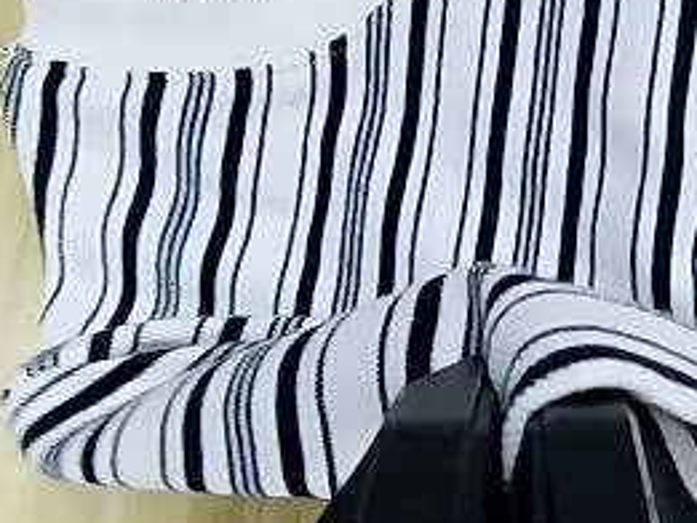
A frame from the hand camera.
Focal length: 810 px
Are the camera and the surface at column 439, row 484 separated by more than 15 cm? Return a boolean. false
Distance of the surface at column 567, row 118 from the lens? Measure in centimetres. From the lens, the surface at column 567, row 118 is about 15.2 cm away.
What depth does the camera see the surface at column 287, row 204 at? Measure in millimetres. Along the camera's viewing axis, the surface at column 287, row 204 is 166 mm out.
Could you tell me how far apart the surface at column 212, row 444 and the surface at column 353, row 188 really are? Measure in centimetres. Taking depth into account, the surface at column 212, row 444 and the surface at column 353, row 188 are 5.4 cm apart.
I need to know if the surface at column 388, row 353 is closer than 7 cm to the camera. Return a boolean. false
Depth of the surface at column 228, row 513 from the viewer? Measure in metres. From the viewpoint of this photo, the surface at column 228, row 513 is 0.160 m away.
